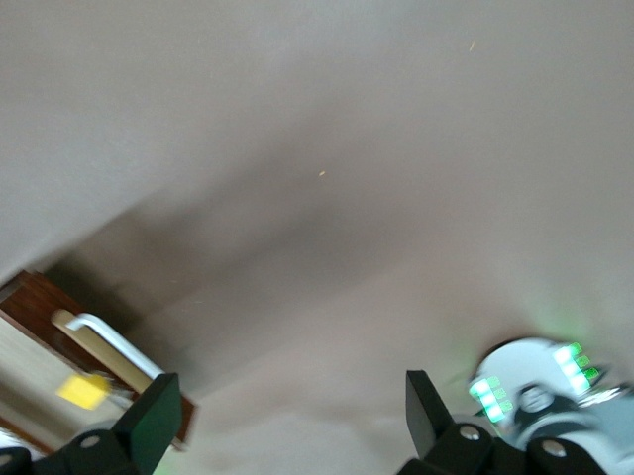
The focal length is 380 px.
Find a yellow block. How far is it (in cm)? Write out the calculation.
Location: (86, 391)
Edges: (68, 379), (104, 398)
Size in pixels = sqrt((104 - 68)^2 + (398 - 379)^2) = 41 px
True size ≈ 5.3 cm
Depth = focal length * true size / size in pixels = 380 * 5.3 / 41 = 49.1 cm
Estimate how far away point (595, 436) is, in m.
0.58
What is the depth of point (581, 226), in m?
0.57
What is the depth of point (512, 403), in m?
0.62
